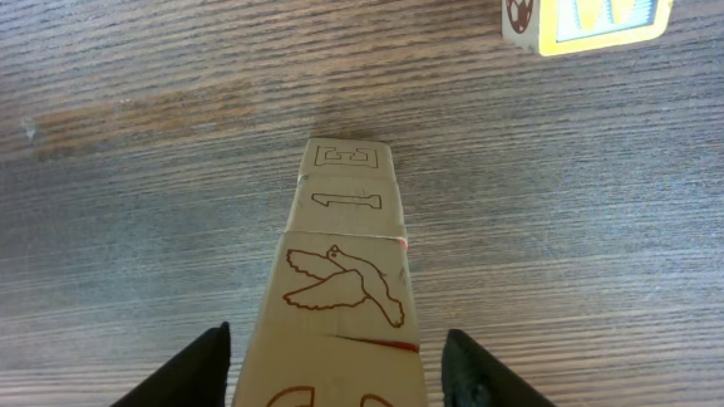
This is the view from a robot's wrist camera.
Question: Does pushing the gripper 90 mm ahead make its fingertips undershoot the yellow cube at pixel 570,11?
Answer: No.

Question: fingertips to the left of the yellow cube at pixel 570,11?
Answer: Yes.

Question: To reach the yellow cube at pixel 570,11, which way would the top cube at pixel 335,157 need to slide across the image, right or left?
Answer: right

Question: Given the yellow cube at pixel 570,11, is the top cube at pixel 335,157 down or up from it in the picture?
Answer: down

